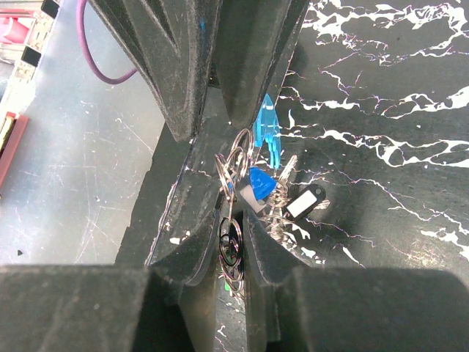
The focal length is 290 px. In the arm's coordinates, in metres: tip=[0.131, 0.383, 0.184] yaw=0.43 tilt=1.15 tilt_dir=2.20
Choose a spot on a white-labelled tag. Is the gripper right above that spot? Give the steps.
White-labelled tag: pixel (304, 202)
Going straight down, the gripper lands at: (297, 233)
Gap right in the image ≈ 0.009 m
Gap up in the image ≈ 0.032 m
Image right, in the arm's axes = (cos(yaw), sin(yaw)) = (cos(0.43), sin(0.43)) = (0.909, 0.417)
Image up, in the arm's axes = (-sin(yaw), cos(yaw)) = (-0.417, 0.909)
Move = gap right · image right + gap up · image up = 0.009 · (0.909, 0.417) + 0.032 · (-0.417, 0.909) = (-0.005, 0.033) m
New position = tip + move = (0.131, 0.383) + (-0.005, 0.033) = (0.126, 0.416) m
Distance to move = √((-0.005)² + 0.033²) = 0.033 m
Lined up (within 0.02 m)? 0.033 ≥ 0.02, so no
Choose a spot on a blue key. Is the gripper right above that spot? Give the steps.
Blue key: pixel (267, 128)
Going straight down, the gripper lands at: (297, 233)
Gap right in the image ≈ 0.009 m (measured in the arm's xy plane; from this camera angle, the point appears left of the landing spot)
Gap up in the image ≈ 0.063 m
Image right, in the arm's axes = (cos(yaw), sin(yaw)) = (cos(0.43), sin(0.43)) = (0.909, 0.417)
Image up, in the arm's axes = (-sin(yaw), cos(yaw)) = (-0.417, 0.909)
Move = gap right · image right + gap up · image up = 0.009 · (0.909, 0.417) + 0.063 · (-0.417, 0.909) = (-0.018, 0.061) m
New position = tip + move = (0.131, 0.383) + (-0.018, 0.061) = (0.113, 0.444) m
Distance to move = √((-0.018)² + 0.061²) = 0.064 m
Lined up (within 0.02 m)? 0.064 ≥ 0.02, so no
